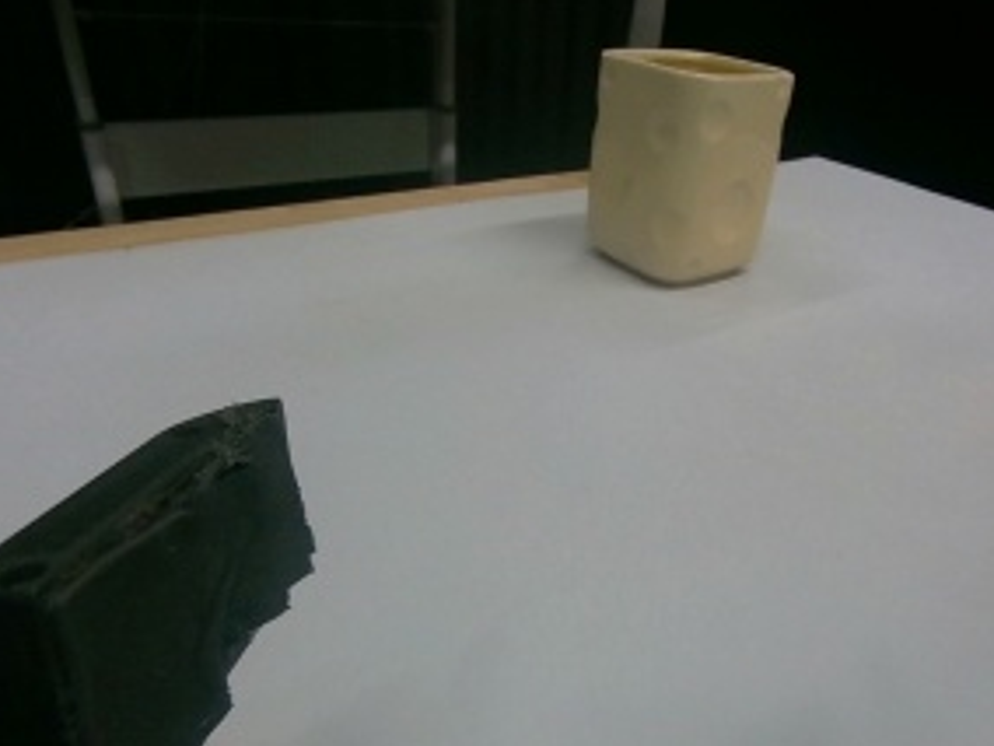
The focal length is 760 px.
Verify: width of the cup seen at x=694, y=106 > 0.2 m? no
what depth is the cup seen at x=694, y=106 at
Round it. Approximately 36 cm.
